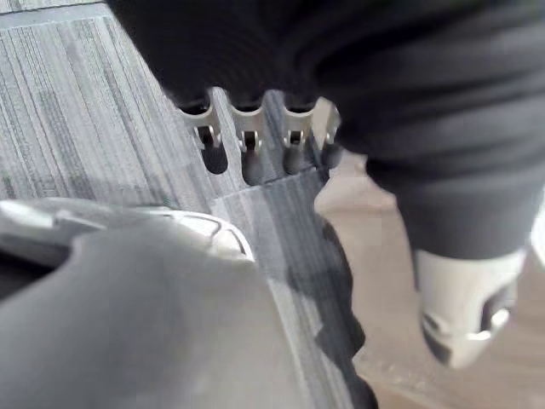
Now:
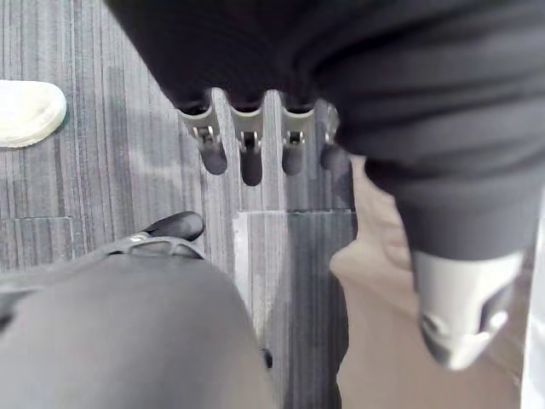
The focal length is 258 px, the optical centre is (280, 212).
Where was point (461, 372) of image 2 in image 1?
hidden
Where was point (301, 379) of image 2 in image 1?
[322, 334]
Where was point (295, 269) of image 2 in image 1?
[283, 236]
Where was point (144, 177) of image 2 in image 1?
[108, 192]
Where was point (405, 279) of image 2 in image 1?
hidden
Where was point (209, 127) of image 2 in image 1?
on the gripper
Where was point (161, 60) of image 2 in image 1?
on the gripper
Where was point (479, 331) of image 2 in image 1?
on the gripper
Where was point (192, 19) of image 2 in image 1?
on the gripper
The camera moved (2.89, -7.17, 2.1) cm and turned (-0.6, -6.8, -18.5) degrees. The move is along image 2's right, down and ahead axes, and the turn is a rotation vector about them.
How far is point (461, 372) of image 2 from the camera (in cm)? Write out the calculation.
In image 1: hidden, so can't triangulate
Depth by eye: about 23.5 cm
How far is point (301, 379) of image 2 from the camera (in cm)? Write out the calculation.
In image 1: (322, 334)
Lens distortion: small
Corrected for the turn = (322, 334) rotated by (0.6, 6.8, 18.5) degrees = (312, 345)
Parallax in y = 345 - 379 = -34 px
Pixels from centre = 345 - 212 = 133 px
Depth = (focal length * move down - pixels from centre * move ahead) / parallax = (258 * (-7.17) - 133 * 2.1) / (-34) = (-1849.86 - 279.3) / (-34) = -2129.16 / (-34) = 62.6 cm
